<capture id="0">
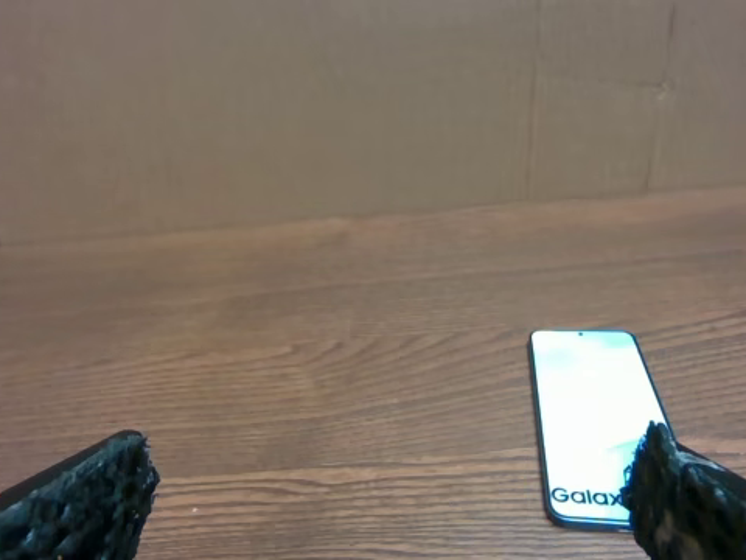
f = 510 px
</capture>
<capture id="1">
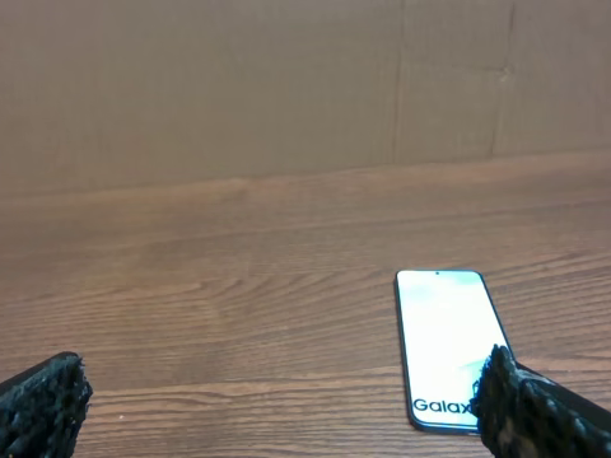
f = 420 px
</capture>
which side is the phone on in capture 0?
right
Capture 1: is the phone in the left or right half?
right
